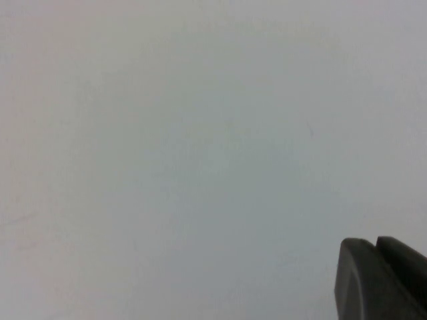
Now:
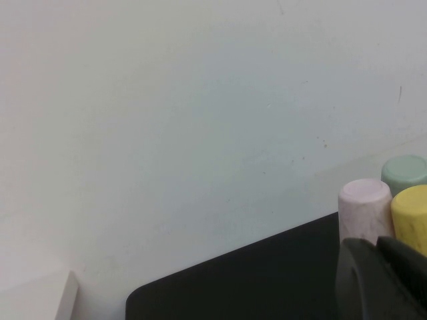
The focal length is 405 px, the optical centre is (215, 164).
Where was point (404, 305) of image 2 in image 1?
on the gripper
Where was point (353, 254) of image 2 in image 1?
on the gripper
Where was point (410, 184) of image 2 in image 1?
out of view
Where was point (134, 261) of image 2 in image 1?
out of view
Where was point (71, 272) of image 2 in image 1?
out of view
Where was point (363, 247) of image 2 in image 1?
on the gripper
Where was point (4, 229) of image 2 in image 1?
out of view
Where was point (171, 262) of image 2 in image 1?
out of view
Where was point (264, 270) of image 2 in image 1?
out of view
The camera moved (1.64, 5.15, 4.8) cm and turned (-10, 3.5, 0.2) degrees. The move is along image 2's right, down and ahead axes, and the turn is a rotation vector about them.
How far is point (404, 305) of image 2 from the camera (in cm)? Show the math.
Same point in image 1: it moves with the camera, so can't triangulate
Depth ≈ 8.0 cm
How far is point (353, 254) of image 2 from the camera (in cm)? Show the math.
Same point in image 1: it moves with the camera, so can't triangulate
Depth ≈ 10.3 cm
